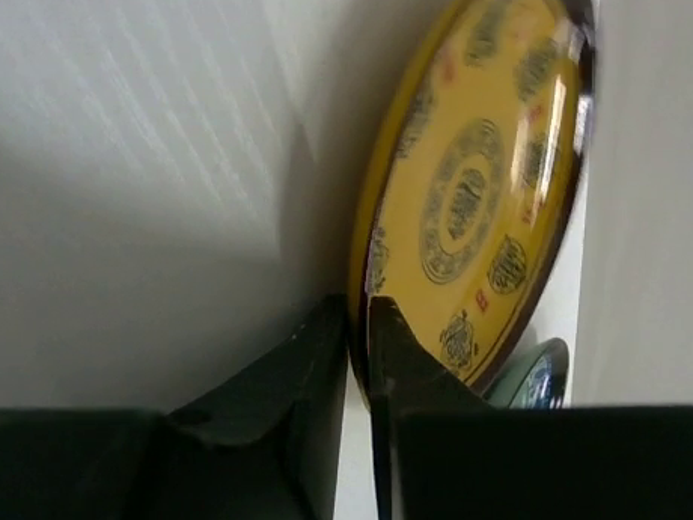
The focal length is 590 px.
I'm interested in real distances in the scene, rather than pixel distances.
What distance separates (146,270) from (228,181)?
0.072 ft

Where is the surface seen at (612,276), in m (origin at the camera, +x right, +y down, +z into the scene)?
(0.190, 0.012, 0.408)

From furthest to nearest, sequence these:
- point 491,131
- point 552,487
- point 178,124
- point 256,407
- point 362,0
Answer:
point 491,131 > point 362,0 > point 178,124 > point 256,407 > point 552,487

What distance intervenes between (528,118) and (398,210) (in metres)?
0.076

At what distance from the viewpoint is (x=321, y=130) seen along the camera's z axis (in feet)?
0.422

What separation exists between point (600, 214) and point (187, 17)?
0.339 meters

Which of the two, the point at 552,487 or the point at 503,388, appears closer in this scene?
the point at 552,487

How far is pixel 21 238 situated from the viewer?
85mm

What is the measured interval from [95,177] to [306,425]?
50 millimetres

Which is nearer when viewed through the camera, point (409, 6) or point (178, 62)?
point (178, 62)

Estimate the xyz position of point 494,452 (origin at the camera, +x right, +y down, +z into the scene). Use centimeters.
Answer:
(0.8, 1.1, 3.2)

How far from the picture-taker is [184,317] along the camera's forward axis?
113 millimetres

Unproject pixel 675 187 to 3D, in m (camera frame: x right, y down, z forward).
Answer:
(0.193, -0.042, 0.329)

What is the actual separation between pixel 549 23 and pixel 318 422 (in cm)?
15.5

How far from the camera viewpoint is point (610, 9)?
27.7 cm

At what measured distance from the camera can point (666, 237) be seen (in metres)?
0.358

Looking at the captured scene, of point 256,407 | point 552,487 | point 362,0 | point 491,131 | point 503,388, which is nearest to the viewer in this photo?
point 552,487

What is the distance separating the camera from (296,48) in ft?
0.377

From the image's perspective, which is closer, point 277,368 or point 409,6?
point 277,368

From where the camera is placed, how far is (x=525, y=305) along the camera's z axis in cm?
23.2

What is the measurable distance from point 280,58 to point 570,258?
0.982 feet

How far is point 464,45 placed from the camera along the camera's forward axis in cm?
15.1

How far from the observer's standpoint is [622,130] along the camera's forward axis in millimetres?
324
